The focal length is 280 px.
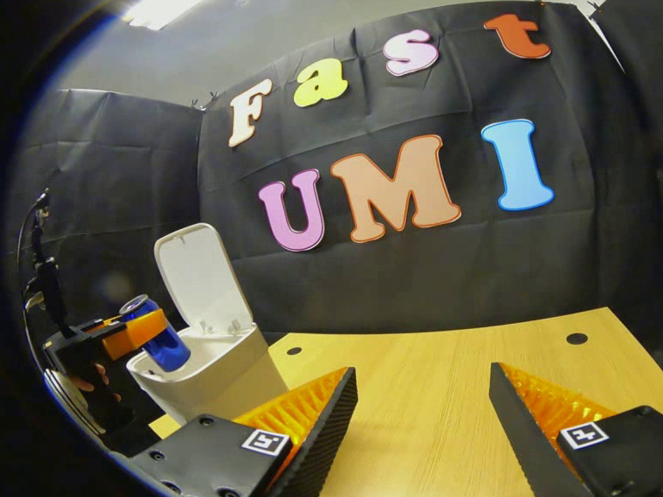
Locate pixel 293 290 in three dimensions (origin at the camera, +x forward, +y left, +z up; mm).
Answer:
(1040, 145, -172)

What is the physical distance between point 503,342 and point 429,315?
0.26m

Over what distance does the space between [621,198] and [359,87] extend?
0.94 m

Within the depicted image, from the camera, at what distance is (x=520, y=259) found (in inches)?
25.13

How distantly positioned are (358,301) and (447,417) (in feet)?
1.81

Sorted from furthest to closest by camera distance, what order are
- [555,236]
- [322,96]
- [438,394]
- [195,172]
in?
[195,172], [322,96], [555,236], [438,394]

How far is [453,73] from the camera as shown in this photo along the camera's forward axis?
68.7cm

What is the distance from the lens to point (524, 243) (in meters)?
0.63

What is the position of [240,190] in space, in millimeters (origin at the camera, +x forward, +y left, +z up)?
(1168, 408, 282)

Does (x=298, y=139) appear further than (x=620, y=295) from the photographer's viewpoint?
Yes

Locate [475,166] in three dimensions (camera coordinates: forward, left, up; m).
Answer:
(0.682, -0.381, 0.269)

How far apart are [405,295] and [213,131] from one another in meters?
1.33

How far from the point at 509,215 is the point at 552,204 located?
13.2 centimetres

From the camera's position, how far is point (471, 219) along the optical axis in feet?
2.30

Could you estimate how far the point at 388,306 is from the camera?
0.85m

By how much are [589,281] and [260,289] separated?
1.16 metres

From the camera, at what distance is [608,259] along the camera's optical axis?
0.50m

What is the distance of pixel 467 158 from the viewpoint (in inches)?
27.20

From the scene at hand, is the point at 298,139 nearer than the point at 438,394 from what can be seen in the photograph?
No

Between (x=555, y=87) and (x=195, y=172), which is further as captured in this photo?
(x=195, y=172)

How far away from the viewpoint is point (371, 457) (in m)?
0.34

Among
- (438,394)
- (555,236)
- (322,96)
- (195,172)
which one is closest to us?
(438,394)

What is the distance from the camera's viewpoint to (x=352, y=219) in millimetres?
889
